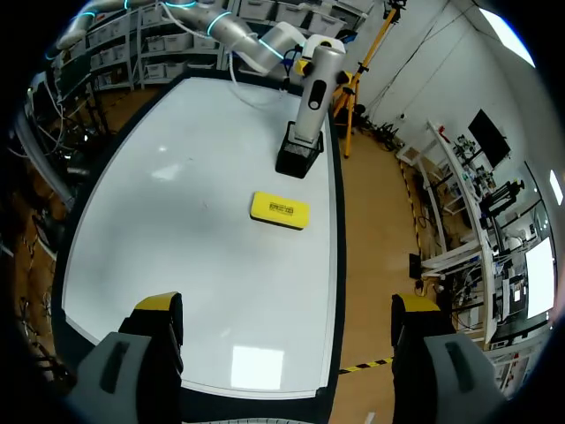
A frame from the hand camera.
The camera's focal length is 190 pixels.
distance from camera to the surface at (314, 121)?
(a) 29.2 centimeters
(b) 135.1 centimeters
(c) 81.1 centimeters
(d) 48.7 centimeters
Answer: (a)
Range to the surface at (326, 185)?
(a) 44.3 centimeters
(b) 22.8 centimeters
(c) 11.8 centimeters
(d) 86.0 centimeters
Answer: (a)
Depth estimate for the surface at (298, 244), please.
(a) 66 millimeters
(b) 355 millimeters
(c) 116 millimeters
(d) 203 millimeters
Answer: (b)
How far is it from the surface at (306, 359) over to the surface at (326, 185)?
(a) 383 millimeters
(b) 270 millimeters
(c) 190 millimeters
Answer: (a)
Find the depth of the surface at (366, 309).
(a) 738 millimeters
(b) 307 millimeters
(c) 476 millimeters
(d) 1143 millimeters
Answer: (d)
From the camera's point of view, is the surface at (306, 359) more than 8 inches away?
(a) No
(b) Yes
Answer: (b)
